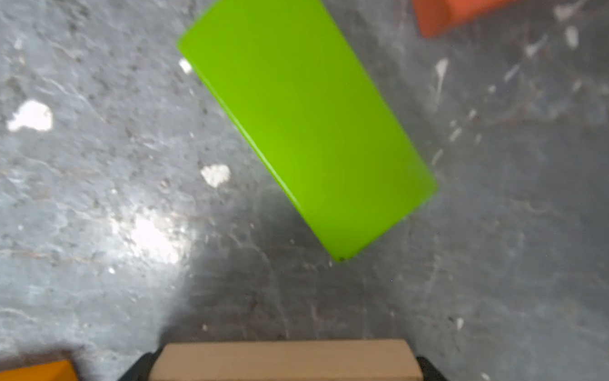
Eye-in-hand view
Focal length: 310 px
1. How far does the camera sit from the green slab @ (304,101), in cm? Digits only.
6.7
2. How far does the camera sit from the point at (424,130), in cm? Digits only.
8.4
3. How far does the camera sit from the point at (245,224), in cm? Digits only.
8.7
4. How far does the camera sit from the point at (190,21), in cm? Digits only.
7.7
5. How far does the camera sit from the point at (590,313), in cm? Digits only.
9.5
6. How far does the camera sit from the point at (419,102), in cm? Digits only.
8.2
